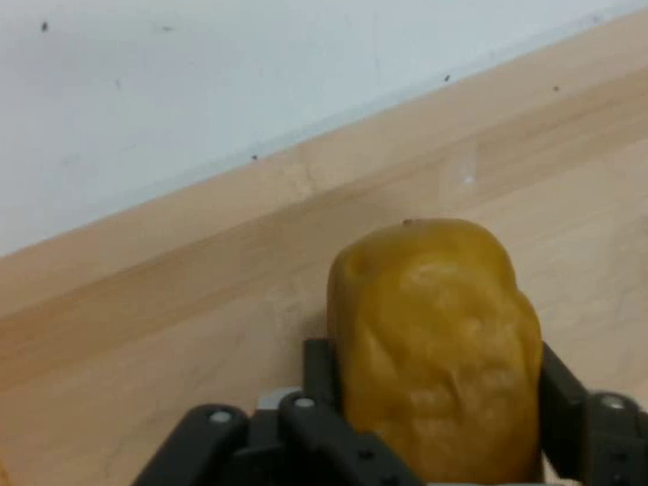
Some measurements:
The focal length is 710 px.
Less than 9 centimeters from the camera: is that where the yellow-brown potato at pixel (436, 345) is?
no
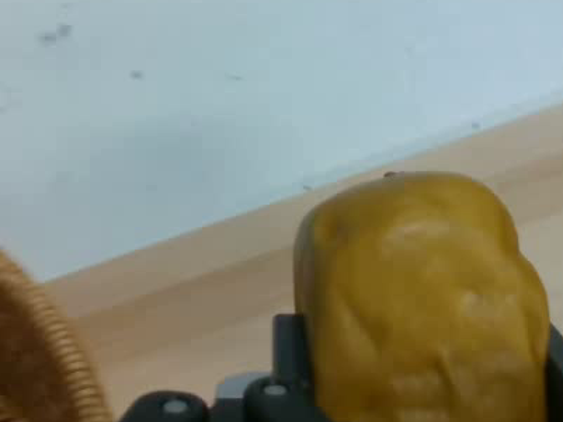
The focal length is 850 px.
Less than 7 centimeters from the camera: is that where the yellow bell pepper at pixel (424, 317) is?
no
